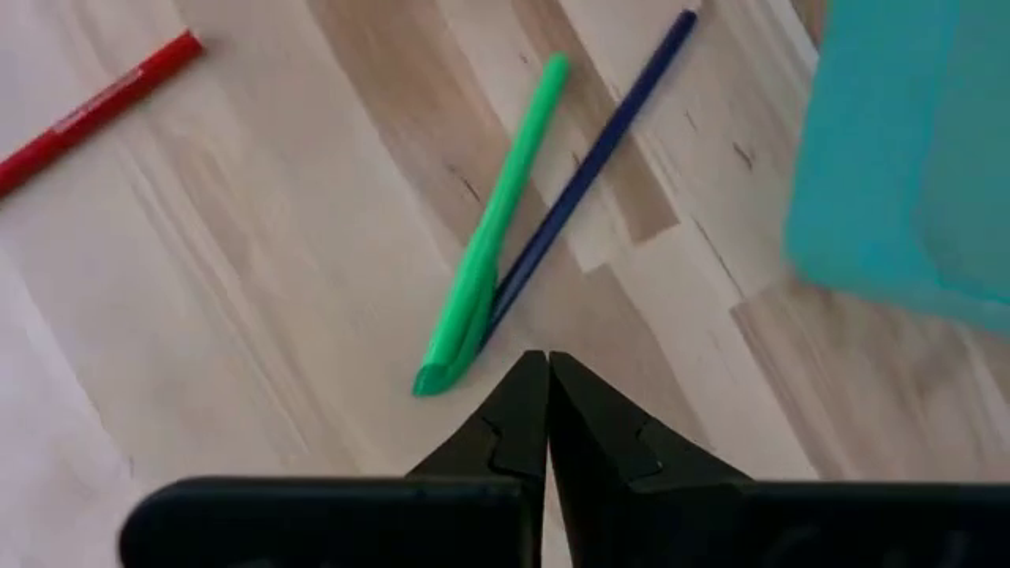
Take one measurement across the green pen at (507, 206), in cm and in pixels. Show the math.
Physical size ≈ 13.6 cm
Edges: (435, 394), (565, 57)
Size in pixels = √((565 − 435)² + (394 − 57)²) = 361 px
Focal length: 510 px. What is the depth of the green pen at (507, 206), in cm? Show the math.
Distance from the camera = focal length × physical size / size in pixels = 510 × 13.6 / 361 = 19.2 cm
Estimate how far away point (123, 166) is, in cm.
18.3
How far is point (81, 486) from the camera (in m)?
0.176
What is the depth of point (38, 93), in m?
0.182
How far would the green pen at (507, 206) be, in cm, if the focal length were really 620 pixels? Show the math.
Distance from the camera = focal length × physical size / size in pixels = 620 × 13.6 / 361 = 23.4 cm
